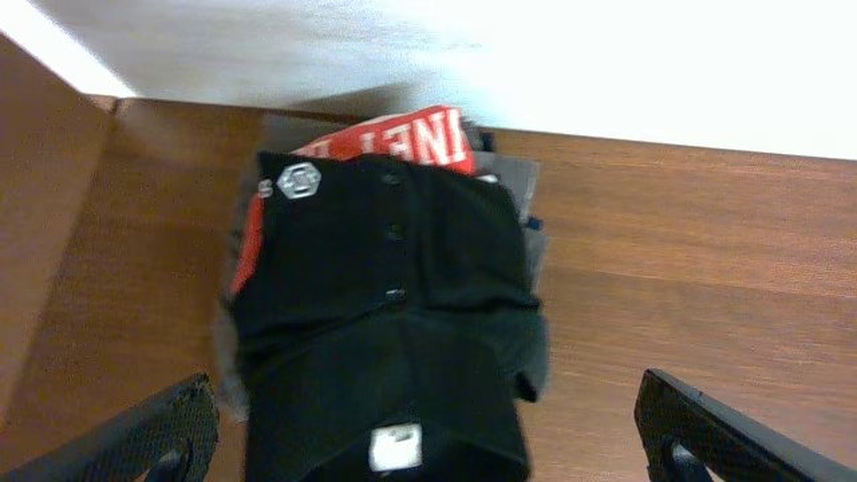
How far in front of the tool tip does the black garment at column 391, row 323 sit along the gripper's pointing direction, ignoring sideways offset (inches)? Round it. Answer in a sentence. Ignoring sideways offset, the black garment at column 391, row 323 is ahead of the fingertips along the gripper's axis by 6 in.
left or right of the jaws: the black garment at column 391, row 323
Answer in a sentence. With the gripper as reference, the black garment at column 391, row 323 sits to the left.
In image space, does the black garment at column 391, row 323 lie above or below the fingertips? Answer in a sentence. In the picture, the black garment at column 391, row 323 is above the fingertips.
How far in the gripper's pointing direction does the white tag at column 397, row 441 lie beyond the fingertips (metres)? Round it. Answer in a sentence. Along the tool axis, the white tag at column 397, row 441 sits beyond the tool tip by 0.12 m.
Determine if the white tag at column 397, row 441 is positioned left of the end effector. Yes.
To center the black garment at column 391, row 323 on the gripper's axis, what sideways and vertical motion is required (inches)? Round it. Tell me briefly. Move 1 in left and 3 in down.
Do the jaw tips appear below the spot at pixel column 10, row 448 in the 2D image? No.
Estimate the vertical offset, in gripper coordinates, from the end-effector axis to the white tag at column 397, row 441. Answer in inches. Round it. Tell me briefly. Go 6 in down.
